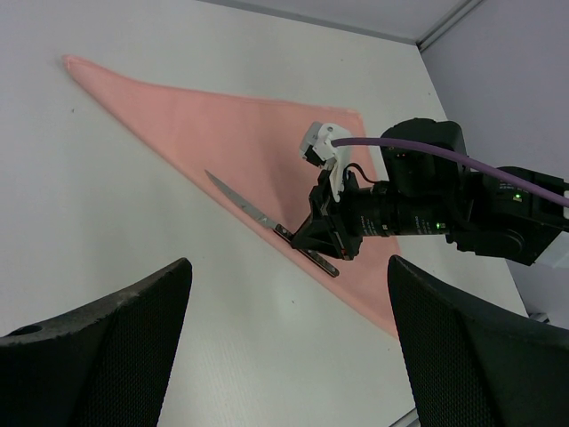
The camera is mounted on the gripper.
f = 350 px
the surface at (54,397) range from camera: 6.5 centimetres
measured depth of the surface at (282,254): 49.0 centimetres
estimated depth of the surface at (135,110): 44.5 centimetres
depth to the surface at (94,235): 37.8 centimetres
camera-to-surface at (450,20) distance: 85.0 centimetres
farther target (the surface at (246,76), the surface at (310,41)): The surface at (310,41)
